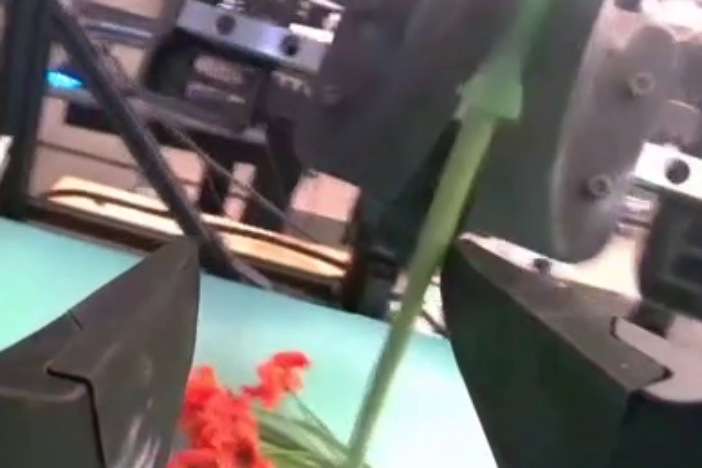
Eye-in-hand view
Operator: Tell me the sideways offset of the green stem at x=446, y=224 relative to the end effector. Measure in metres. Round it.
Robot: About 0.02 metres to the right, I think.
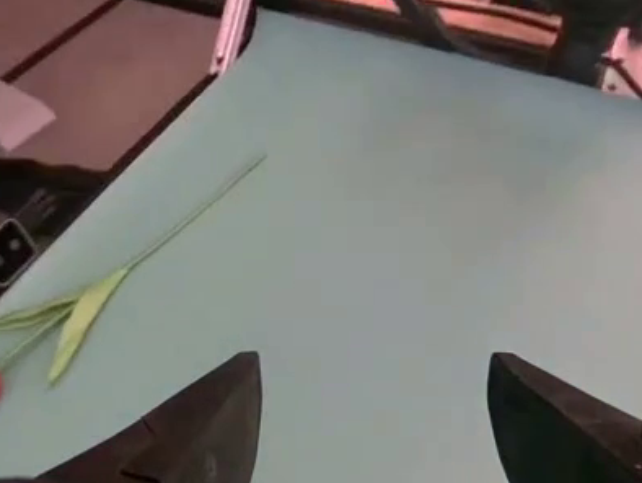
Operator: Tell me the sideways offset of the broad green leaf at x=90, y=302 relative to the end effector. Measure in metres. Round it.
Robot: About 0.20 metres to the left, I think.
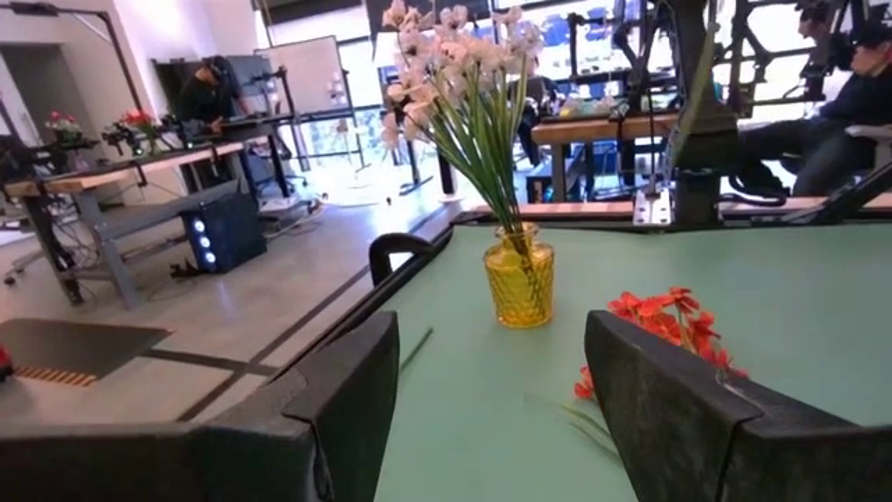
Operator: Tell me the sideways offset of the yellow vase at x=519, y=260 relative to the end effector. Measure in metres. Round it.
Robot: About 0.06 metres to the right, I think.
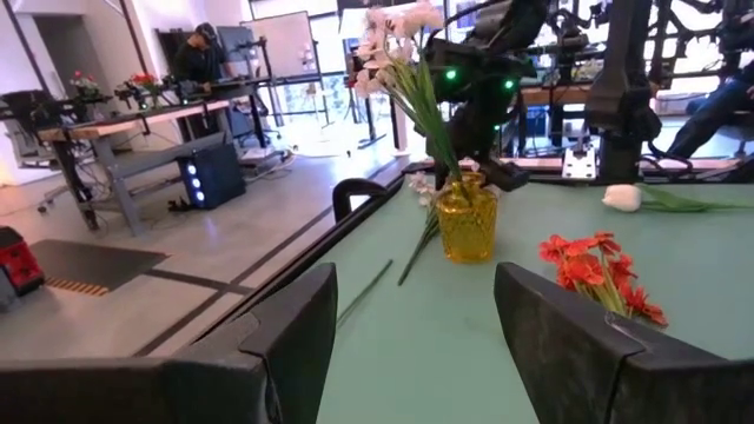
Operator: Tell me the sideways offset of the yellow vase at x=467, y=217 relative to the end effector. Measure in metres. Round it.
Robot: About 0.09 metres to the right, I think.
